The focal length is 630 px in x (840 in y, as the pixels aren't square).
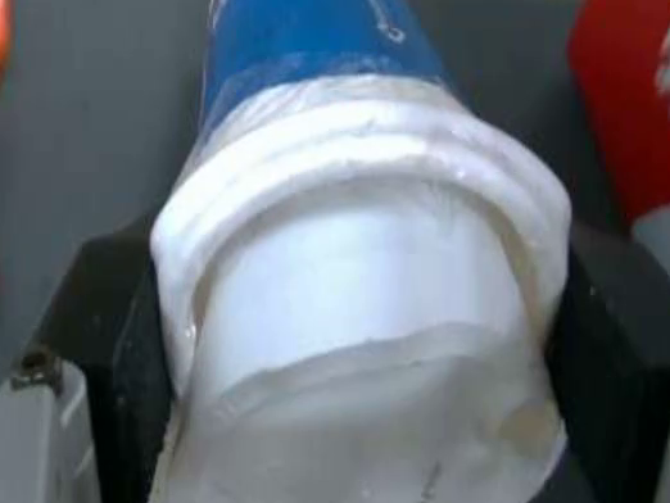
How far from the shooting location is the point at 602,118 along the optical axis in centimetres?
20.5

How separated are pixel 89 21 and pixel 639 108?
7.24 inches

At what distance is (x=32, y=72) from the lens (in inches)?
8.15

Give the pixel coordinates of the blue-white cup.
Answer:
[349,255]

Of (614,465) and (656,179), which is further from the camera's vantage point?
(656,179)

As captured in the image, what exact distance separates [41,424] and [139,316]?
2.5 cm

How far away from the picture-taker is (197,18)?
0.744 ft

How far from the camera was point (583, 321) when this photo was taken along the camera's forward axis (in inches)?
4.19

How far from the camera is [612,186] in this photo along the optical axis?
20.6cm

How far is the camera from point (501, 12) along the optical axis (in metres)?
0.240

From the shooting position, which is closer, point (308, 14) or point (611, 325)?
point (611, 325)

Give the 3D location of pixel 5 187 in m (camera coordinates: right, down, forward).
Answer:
(-0.100, -0.014, 0.184)

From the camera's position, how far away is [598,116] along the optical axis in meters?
0.208

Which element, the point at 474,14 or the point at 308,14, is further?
the point at 474,14

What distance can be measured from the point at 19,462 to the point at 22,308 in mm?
110

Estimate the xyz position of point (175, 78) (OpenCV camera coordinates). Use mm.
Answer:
(-55, -45, 211)

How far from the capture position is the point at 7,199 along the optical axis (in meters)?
0.182
